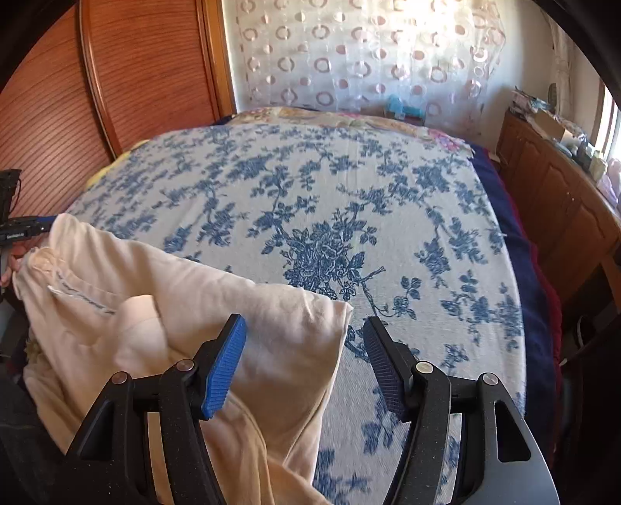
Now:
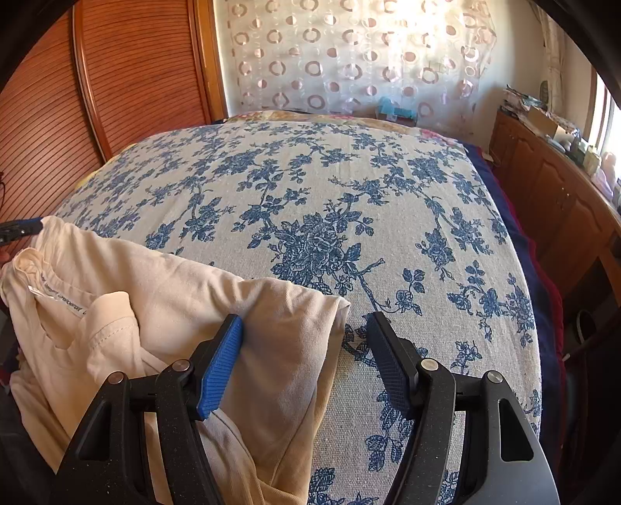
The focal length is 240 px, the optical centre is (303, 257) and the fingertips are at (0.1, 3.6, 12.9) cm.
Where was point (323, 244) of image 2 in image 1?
[330, 252]
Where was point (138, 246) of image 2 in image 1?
[156, 250]
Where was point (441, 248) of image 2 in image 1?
[438, 257]
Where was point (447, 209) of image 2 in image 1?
[447, 219]
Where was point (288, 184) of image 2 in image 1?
[299, 191]
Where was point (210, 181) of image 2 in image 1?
[224, 186]
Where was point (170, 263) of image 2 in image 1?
[187, 268]
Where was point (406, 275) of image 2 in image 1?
[404, 282]
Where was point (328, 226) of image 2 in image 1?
[335, 234]
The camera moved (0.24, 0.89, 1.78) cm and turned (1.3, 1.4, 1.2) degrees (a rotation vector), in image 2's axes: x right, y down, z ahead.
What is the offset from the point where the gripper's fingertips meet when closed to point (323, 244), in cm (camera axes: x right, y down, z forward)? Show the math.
In image 1: (330, 252)
Lens distortion: small
Corrected for the turn = (330, 252) rotated by (-1.3, -1.4, -1.2) degrees = (324, 257)
Disparity in y = 257 - 244 = 13 px
Pixels from centre = 257 - 257 = 0 px
Depth = (focal length · move down - pixels from centre · move ahead) / disparity = (240 · 0.89 - 0 · 1.78) / 13 = (213.6 - 0) / 13 = 213.6 / 13 = 16.4 cm
Right of the camera = (x - centre x) · depth / focal length = (323 - 303) · 16.4 / 240 = 1.4 cm
Down from the camera = (y - centre y) · depth / focal length = (244 - 257) · 16.4 / 240 = -0.9 cm
Offset = (right, down, depth) - fingertips = (1.4, -0.9, 16.4) - (0.1, 3.6, 12.9) = (1.3, -4.5, 3.5) cm
Between the fingers? no
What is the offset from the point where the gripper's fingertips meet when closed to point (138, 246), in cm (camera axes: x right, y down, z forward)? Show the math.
In image 1: (156, 250)
Lens distortion: too large to triangulate
Estimated depth ≈ 14.6 cm
Right of the camera ≈ -12.2 cm
Down from the camera ≈ -0.8 cm
Offset = (right, down, depth) - fingertips = (-12.2, -0.8, 14.6) - (0.1, 3.6, 12.9) = (-12.3, -4.4, 1.7) cm
Between the fingers? no
